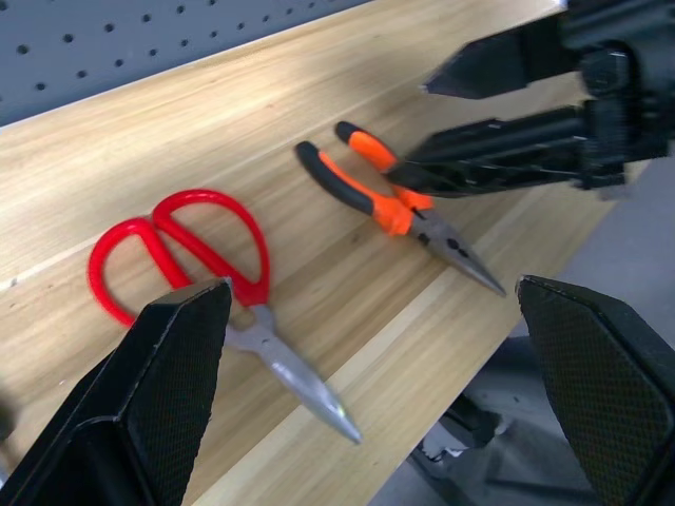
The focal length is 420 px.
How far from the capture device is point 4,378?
18.4 cm

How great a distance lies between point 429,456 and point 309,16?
772 millimetres

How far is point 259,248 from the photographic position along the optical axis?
0.781 feet

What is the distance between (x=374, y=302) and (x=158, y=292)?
120 millimetres

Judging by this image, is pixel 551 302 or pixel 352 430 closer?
pixel 551 302

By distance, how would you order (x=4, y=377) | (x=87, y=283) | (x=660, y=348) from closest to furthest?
(x=660, y=348), (x=4, y=377), (x=87, y=283)

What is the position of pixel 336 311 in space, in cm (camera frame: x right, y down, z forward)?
(0.0, 3.3, 23.8)

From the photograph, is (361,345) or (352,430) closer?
(352,430)

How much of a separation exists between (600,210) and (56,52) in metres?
0.407

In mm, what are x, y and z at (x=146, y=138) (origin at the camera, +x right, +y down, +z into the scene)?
(-124, -75, 268)

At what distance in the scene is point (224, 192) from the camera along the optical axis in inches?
10.25

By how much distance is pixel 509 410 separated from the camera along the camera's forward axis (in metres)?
0.416

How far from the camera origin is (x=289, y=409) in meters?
0.206

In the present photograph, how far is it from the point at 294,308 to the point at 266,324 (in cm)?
2.3

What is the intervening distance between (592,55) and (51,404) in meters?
0.254

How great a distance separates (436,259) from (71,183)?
0.743 feet

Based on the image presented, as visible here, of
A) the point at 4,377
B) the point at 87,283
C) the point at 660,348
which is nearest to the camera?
the point at 660,348

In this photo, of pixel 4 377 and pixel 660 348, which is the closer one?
pixel 660 348

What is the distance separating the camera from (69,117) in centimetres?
26.4

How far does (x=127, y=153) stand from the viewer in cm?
25.9

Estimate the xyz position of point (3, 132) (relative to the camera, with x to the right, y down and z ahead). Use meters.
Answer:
(-0.202, -0.074, 0.248)

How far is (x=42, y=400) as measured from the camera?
0.183 meters

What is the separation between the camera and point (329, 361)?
0.223 metres
